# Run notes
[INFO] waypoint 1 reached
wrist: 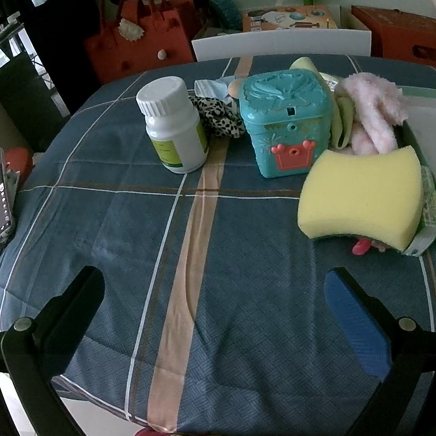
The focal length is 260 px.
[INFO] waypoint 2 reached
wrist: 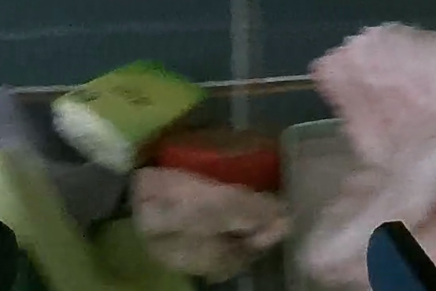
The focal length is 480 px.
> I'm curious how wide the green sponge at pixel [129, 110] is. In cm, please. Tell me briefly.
My estimate is 6.2 centimetres.
